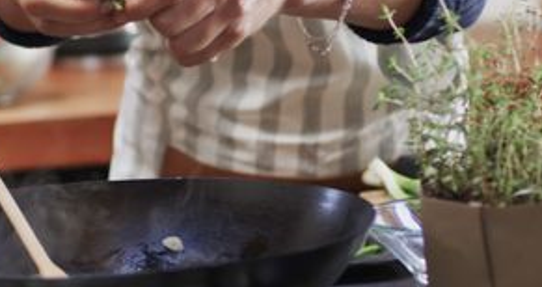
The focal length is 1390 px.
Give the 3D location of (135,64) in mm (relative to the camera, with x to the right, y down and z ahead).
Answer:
(-153, -89, 1559)

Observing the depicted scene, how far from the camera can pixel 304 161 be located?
1.48 metres

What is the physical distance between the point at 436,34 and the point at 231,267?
51 cm

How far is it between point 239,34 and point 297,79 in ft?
1.32

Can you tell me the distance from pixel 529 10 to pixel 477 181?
0.40 feet

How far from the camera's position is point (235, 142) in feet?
4.86

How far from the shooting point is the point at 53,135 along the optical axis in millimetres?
2046

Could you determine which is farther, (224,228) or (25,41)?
(25,41)

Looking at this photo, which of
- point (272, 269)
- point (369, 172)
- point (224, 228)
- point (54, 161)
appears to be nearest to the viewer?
point (272, 269)

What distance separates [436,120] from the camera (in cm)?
89

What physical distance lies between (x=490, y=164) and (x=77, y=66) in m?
1.82

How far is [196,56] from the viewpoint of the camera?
3.54 feet

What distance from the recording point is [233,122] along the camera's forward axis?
148 cm

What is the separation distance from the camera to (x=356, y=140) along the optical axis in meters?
1.47

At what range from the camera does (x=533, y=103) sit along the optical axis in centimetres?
84

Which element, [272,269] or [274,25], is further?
[274,25]

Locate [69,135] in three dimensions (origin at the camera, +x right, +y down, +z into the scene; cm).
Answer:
(-30, -1, 206)

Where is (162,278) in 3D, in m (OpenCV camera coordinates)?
(-0.06, 0.07, 0.72)

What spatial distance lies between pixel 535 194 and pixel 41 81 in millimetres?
1702

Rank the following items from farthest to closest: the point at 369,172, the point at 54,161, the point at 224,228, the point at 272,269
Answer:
the point at 54,161 > the point at 369,172 > the point at 224,228 > the point at 272,269

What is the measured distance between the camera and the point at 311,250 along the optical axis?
769 mm

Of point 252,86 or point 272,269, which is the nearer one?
point 272,269
